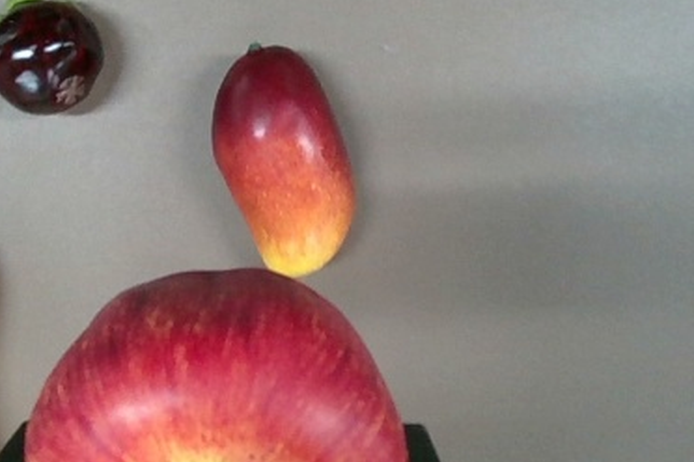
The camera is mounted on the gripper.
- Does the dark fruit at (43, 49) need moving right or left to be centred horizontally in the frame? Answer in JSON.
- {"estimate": "right"}
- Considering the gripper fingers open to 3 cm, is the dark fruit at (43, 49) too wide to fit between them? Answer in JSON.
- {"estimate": true}
